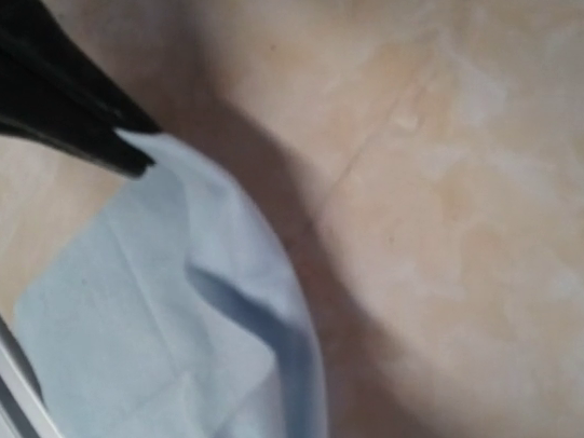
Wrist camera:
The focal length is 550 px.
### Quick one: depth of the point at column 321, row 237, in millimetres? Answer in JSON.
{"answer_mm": 138}

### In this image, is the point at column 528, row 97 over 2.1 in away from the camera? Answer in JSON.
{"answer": true}

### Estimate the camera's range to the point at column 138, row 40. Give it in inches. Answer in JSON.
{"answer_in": 6.9}

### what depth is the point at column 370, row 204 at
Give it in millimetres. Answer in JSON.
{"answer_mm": 134}

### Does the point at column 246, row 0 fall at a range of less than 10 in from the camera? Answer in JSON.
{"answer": true}

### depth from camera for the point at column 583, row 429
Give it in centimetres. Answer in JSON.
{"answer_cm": 10.5}

